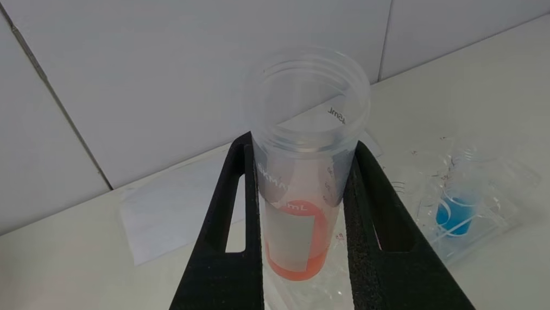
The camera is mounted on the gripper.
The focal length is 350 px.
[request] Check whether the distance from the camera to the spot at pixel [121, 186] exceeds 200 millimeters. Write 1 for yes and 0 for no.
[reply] 1
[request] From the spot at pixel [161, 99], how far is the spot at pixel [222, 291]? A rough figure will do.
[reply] The real-world distance between the spot at pixel [161, 99] and the spot at pixel [222, 291] is approximately 334 millimeters.
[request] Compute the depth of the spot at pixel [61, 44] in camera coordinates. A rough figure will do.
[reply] In this image, the depth of the spot at pixel [61, 44] is roughly 295 millimeters.
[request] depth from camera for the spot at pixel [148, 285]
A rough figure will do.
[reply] Looking through the camera, the spot at pixel [148, 285] is about 324 millimeters away.
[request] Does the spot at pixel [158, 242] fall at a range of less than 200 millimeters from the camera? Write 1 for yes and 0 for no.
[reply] 0
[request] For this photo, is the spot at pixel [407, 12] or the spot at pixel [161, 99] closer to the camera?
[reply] Looking at the spot at pixel [407, 12] and the spot at pixel [161, 99], the camera sits closer to the spot at pixel [161, 99].
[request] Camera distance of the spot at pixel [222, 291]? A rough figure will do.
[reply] The camera depth at the spot at pixel [222, 291] is 70 millimeters.
